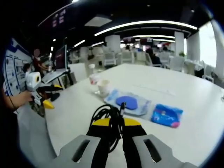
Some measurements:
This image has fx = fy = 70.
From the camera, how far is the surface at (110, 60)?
2.97 metres
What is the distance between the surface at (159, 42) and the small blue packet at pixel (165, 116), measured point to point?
5.63 metres
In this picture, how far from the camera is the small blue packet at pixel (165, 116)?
0.22 metres
